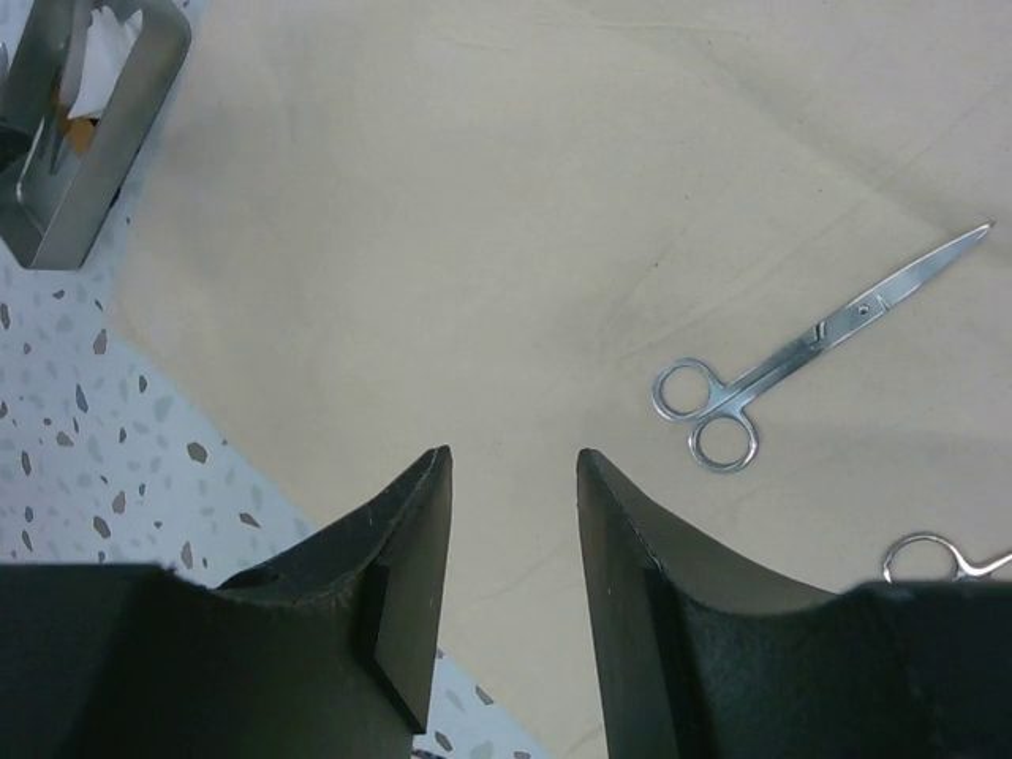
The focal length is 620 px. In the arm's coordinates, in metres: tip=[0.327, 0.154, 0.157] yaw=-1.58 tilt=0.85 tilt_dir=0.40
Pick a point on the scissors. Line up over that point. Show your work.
Scissors: pixel (725, 402)
Going straight down, the gripper lands at: (650, 396)
Error right in the picture ≈ 0.032 m
Error up in the picture ≈ -0.002 m
Picture right, in the arm's axes = (cos(yaw), sin(yaw)) = (cos(-1.58), sin(-1.58)) = (-0.009, -1.000)
Picture up, in the arm's axes = (-sin(yaw), cos(yaw)) = (1.000, -0.009)
Move = error right × picture right + error up × picture up = 0.032 × (-0.009, -1.000) + (-0.002) × (1.000, -0.009) = (-0.002, -0.032) m
Goal = tip + move = (0.327, 0.154) + (-0.002, -0.032) = (0.325, 0.122) m
Distance to move = √((-0.002)² + (-0.032)²) = 0.032 m
Lined up before moving (within 0.02 m)? 0.032 ≥ 0.02, so no
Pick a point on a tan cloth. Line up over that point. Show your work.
Tan cloth: pixel (434, 222)
Going straight down, the gripper lands at: (650, 396)
Error right in the picture ≈ -0.108 m
Error up in the picture ≈ 0.081 m
Picture right, in the arm's axes = (cos(yaw), sin(yaw)) = (cos(-1.58), sin(-1.58)) = (-0.009, -1.000)
Picture up, in the arm's axes = (-sin(yaw), cos(yaw)) = (1.000, -0.009)
Move = error right × picture right + error up × picture up = -0.108 × (-0.009, -1.000) + 0.081 × (1.000, -0.009) = (0.082, 0.107) m
Goal = tip + move = (0.327, 0.154) + (0.082, 0.107) = (0.409, 0.261) m
Distance to move = √(0.082² + 0.107²) = 0.135 m
Lined up before moving (within 0.02 m)? 0.135 ≥ 0.02, so no
